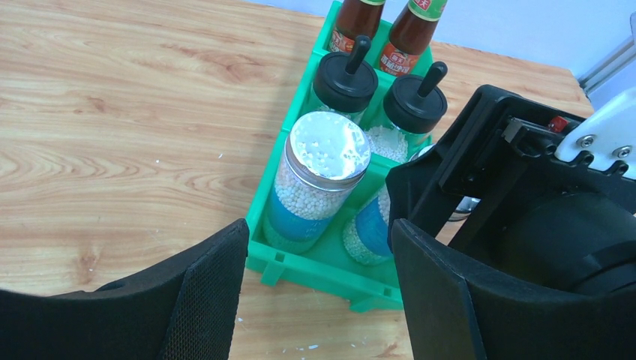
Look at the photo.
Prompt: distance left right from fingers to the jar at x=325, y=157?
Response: Maybe 1 millimetre right.

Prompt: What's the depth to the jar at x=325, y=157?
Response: The camera is 207 millimetres from the jar at x=325, y=157.

